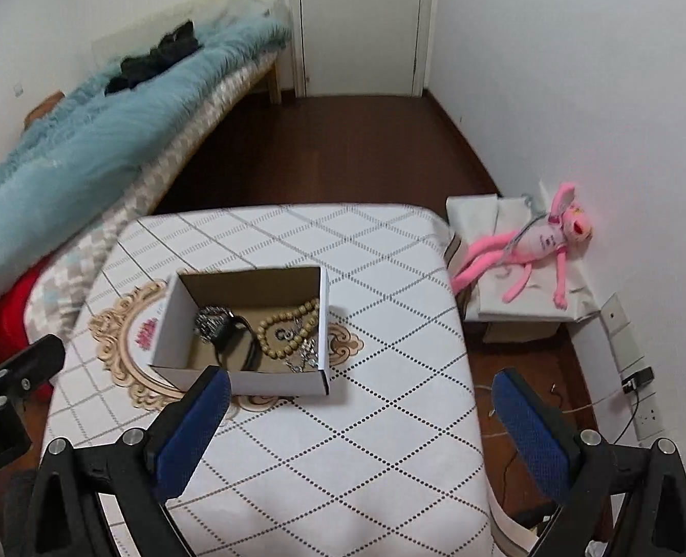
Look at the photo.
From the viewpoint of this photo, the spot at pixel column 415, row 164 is 55.3 inches away.
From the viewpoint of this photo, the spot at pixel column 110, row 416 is 11.3 inches away.
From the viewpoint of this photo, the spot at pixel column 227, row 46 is 41.1 inches away.
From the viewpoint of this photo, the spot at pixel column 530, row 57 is 28.0 inches away.
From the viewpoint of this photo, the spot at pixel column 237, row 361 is 13.4 inches away.
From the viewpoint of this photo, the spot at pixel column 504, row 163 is 41.6 inches away.
